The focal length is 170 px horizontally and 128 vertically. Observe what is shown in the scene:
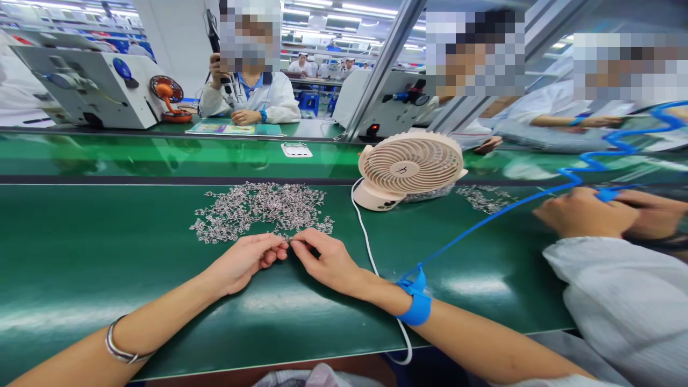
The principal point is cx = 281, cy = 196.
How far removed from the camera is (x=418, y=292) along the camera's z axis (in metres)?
0.200

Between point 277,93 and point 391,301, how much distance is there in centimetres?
105.3

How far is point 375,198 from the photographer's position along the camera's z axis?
345mm

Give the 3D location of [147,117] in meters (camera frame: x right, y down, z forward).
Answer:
(-0.494, -0.385, 0.636)

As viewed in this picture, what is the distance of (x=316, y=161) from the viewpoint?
44.57 inches

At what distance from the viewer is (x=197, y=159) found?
37.53 inches

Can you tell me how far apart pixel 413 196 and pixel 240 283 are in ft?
1.342

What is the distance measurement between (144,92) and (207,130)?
0.246 m

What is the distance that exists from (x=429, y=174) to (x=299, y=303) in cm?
30.9

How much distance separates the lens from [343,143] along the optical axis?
70.6 centimetres

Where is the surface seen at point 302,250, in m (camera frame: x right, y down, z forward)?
(0.029, 0.098, 0.230)

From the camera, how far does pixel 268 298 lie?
8.66 inches

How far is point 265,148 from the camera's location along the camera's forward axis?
1.213 meters

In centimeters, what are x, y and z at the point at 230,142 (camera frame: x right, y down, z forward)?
(-26.8, -37.7, 91.6)

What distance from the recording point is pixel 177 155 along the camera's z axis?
0.860 m

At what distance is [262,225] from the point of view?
313 mm
